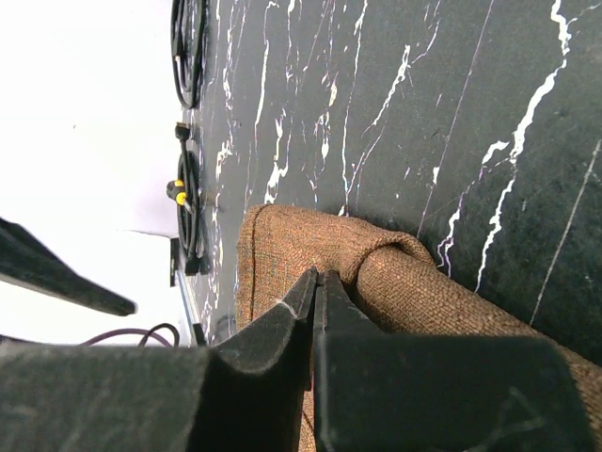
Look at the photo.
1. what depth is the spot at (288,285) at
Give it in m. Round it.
I'd say 0.17 m.
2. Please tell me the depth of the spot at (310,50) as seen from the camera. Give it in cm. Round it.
18 cm from the camera.
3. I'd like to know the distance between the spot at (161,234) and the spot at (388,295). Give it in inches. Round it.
I get 23 in.
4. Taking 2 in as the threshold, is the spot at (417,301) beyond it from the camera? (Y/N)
Y
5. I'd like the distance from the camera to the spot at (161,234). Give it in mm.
Roughly 646 mm from the viewpoint.
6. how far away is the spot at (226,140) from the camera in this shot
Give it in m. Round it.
Maybe 0.33 m.
